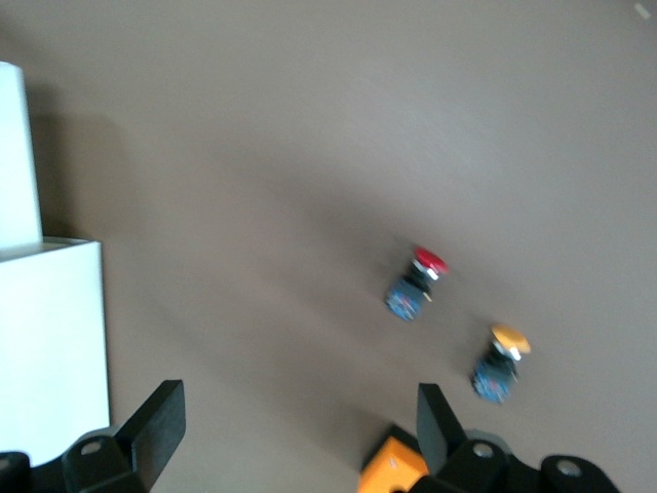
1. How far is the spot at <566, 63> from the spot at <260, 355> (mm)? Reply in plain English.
Measured point to point, the spot at <566, 63> and the spot at <260, 355> are 485 mm apart.
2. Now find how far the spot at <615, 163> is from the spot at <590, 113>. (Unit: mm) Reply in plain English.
The spot at <590, 113> and the spot at <615, 163> sit about 58 mm from each other.
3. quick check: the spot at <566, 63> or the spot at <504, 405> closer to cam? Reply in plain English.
Between the spot at <566, 63> and the spot at <504, 405>, the lens is nearest to the spot at <566, 63>.
